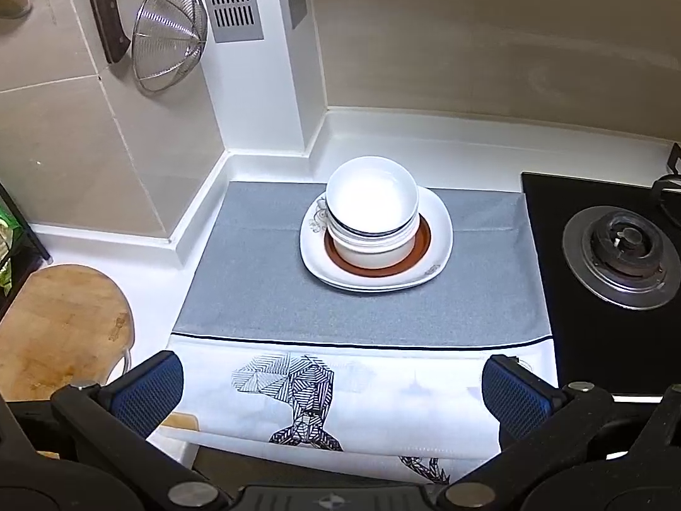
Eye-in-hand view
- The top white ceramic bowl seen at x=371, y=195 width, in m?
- 0.12 metres
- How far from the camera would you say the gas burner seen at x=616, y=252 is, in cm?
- 58 centimetres
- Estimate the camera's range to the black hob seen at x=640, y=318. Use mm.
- 539 millimetres
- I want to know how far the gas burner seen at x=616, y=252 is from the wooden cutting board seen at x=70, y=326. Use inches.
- 31 inches
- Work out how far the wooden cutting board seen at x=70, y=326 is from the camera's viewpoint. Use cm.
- 61 centimetres
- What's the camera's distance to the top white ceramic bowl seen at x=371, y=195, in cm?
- 60 centimetres
